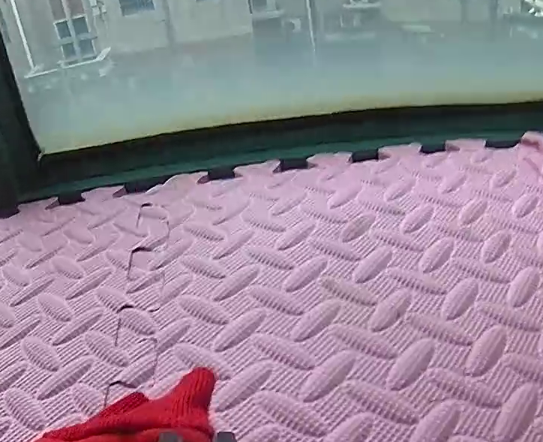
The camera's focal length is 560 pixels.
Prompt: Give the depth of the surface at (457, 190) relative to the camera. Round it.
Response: 14 inches

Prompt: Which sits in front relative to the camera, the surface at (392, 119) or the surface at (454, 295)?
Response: the surface at (454, 295)

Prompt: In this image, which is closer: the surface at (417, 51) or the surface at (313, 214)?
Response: the surface at (313, 214)

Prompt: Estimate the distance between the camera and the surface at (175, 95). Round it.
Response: 18 inches

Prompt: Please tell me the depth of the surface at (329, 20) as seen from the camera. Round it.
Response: 17 inches

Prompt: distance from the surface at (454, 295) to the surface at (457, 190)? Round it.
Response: 4 inches

